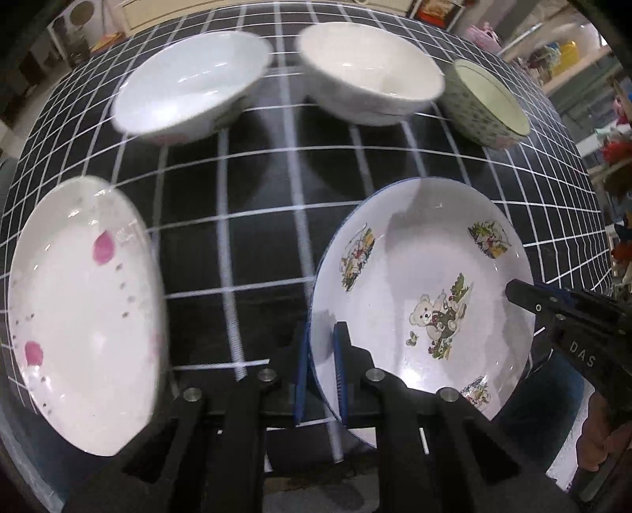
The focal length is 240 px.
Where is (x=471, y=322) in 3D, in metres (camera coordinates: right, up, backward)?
(0.110, -0.042, -0.149)

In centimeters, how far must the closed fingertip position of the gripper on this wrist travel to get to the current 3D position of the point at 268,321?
3.0

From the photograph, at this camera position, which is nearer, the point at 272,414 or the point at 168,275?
the point at 272,414

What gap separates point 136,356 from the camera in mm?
108

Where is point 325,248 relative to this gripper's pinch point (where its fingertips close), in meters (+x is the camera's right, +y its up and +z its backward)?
(0.003, 0.045, -0.015)

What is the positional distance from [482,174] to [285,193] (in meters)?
0.19

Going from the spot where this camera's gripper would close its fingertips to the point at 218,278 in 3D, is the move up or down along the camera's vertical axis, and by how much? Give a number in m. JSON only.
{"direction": "up", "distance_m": 0.027}

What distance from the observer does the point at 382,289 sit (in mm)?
144

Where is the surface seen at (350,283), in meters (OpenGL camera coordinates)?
(0.017, -0.010, -0.134)

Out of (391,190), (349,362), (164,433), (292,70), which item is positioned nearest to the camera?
(164,433)

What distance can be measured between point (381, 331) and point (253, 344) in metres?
0.08

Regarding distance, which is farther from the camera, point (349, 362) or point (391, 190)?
point (391, 190)

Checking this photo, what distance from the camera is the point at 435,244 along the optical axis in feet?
0.50

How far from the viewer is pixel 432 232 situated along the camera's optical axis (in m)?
0.15

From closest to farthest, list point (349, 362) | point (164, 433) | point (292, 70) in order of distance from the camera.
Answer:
point (164, 433) → point (349, 362) → point (292, 70)

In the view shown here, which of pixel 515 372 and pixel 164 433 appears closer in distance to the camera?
pixel 164 433

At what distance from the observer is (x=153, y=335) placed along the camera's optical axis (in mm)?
112

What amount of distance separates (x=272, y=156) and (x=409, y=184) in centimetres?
9.1

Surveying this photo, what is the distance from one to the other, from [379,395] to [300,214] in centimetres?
11.3

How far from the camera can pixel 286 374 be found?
78 millimetres

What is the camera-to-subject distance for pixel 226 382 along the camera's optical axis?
127 millimetres

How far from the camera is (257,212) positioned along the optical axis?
5.66 inches

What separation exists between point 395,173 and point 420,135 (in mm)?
56

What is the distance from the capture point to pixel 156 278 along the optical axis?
0.385ft

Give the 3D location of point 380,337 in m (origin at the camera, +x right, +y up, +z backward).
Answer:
(0.036, -0.043, -0.138)

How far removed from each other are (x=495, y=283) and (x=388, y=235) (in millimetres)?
102

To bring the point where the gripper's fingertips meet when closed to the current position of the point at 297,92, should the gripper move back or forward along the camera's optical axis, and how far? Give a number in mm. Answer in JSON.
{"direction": "forward", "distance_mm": 33}
